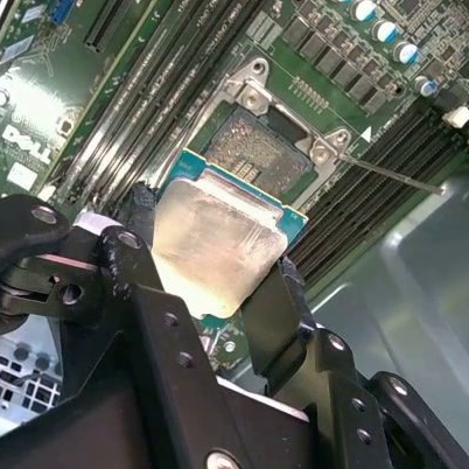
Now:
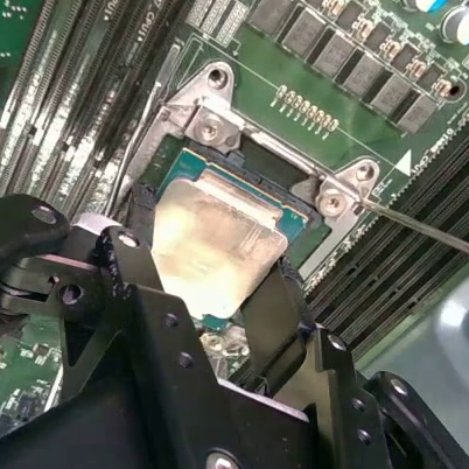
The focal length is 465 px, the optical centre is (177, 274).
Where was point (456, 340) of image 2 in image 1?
[395, 259]
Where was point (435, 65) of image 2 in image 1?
[388, 74]
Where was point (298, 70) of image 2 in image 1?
[307, 68]
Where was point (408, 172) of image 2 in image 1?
[369, 140]
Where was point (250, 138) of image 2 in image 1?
[274, 107]
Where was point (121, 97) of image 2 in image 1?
[199, 74]
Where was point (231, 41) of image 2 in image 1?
[269, 46]
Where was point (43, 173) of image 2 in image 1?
[141, 117]
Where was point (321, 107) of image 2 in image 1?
[318, 93]
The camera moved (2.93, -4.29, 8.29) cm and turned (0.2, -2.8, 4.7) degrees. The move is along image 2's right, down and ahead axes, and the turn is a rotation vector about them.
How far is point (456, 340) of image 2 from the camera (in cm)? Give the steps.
Match in image 1: (395, 259)
Lens distortion: small
With the camera's turn undone = (395, 259) rotated by (-0.2, 2.8, -4.7) degrees = (421, 241)
Shift in y = 241 - 340 = -99 px
Pixels from centre = 241 - 274 = -33 px
Depth = (focal length * move down - pixels from centre * move ahead) / shift = (465 * (-4.29) - (-33) * 8.29) / (-99) = (-1994.85 - (-273.57)) / (-99) = -1721.28 / (-99) = 17.4 cm
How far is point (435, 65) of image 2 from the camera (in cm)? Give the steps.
Match in image 1: (388, 74)
Lens distortion: small
With the camera's turn undone = (388, 74) rotated by (-0.2, 2.8, -4.7) degrees = (398, 53)
Shift in x = 398 - 435 = -37 px
Pixels from centre = 398 - 177 = 221 px
Depth = (focal length * move right - pixels from centre * move ahead) / shift = (465 * 2.93 - 221 * 8.29) / (-37) = (1362.45 - 1832.09) / (-37) = -469.64 / (-37) = 12.7 cm
